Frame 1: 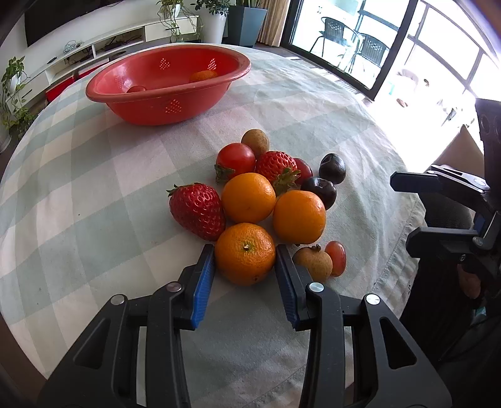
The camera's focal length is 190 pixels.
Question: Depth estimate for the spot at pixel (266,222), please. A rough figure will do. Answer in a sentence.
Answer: From where the picture was taken, the spot at pixel (266,222) is about 14 centimeters away.

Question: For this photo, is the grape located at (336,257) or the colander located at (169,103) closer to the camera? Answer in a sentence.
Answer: Weighing the grape located at (336,257) against the colander located at (169,103) for camera distance, the nearer is the grape.

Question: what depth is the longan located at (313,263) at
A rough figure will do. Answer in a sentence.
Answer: From where the picture was taken, the longan located at (313,263) is about 11 centimeters away.

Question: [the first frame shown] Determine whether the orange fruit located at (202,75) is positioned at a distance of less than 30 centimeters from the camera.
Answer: Yes

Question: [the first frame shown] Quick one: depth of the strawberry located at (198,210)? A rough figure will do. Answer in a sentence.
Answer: The strawberry located at (198,210) is at a depth of 12 centimeters.

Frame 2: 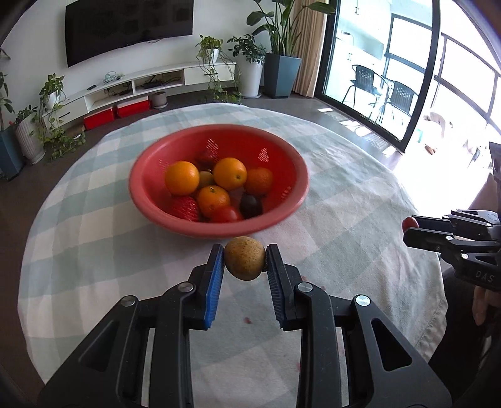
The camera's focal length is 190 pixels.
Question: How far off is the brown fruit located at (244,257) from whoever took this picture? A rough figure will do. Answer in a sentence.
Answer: The brown fruit located at (244,257) lies at roughly 11 centimeters from the camera.

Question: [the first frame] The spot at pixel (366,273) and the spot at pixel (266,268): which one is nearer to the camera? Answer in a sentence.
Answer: Comparing the spot at pixel (366,273) with the spot at pixel (266,268), the nearer to the camera is the spot at pixel (266,268).

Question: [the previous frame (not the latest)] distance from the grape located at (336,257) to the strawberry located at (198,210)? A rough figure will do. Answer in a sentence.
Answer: The distance from the grape located at (336,257) to the strawberry located at (198,210) is 10 centimeters.

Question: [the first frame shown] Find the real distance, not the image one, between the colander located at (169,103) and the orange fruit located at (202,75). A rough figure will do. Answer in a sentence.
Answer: From the colander located at (169,103) to the orange fruit located at (202,75) it is 9 centimeters.

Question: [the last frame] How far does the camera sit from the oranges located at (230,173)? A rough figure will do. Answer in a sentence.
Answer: The camera sees the oranges located at (230,173) at a depth of 21 centimeters.

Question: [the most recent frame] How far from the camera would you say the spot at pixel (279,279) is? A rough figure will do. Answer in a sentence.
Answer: From the lens, the spot at pixel (279,279) is about 9 centimeters away.

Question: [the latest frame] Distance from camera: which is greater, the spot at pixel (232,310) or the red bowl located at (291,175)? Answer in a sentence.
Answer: Of the spot at pixel (232,310) and the red bowl located at (291,175), the one farther from the camera is the red bowl located at (291,175).

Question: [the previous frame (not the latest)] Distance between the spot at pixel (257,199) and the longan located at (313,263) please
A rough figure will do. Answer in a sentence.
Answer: From the spot at pixel (257,199) to the longan located at (313,263) it is 5 centimeters.

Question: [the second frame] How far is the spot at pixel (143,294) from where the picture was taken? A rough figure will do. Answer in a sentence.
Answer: The estimated depth of the spot at pixel (143,294) from the camera is 15 centimeters.

